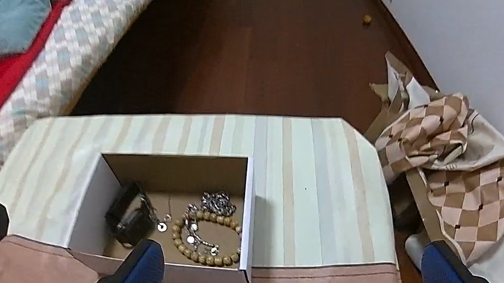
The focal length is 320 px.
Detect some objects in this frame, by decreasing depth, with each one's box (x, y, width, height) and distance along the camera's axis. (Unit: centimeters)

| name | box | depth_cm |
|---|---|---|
| silver chain | [201, 191, 35, 26] | 34.5 |
| wooden bead bracelet | [172, 209, 70, 58] | 33.5 |
| black watch | [105, 182, 52, 66] | 29.4 |

